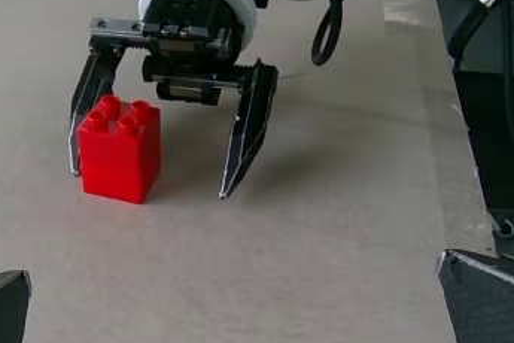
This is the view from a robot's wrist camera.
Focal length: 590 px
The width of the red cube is 1.5 inches.
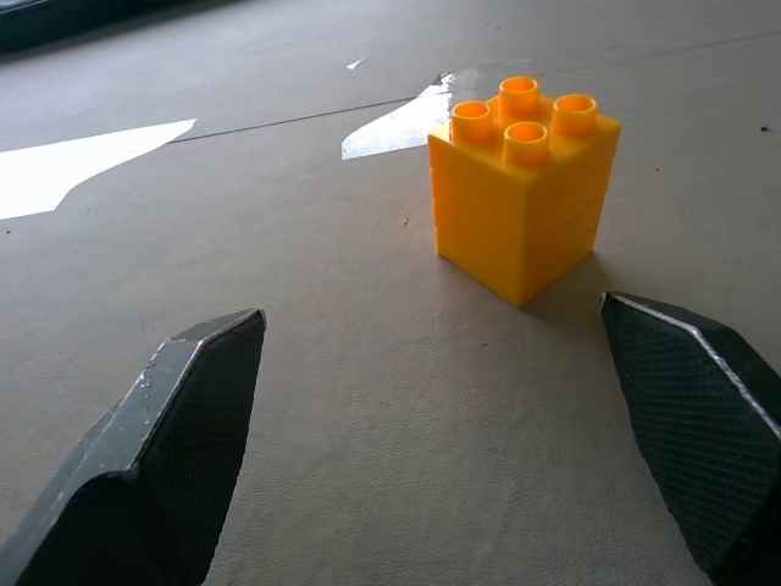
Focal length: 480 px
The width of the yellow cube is 1.8 inches.
